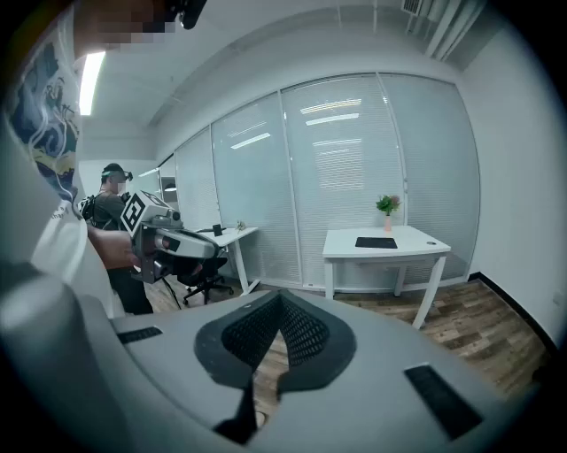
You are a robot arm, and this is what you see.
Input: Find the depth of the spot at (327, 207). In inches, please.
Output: That's 51.6 in.
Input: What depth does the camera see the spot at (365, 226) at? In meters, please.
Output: Somewhere near 1.206 m.
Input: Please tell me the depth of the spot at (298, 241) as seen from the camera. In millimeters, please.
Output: Roughly 1494 mm from the viewpoint.
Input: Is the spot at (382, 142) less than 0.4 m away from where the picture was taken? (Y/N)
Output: N
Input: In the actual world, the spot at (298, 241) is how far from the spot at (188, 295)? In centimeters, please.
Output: About 169.1 cm apart.
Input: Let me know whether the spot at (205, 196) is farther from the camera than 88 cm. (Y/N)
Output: Y
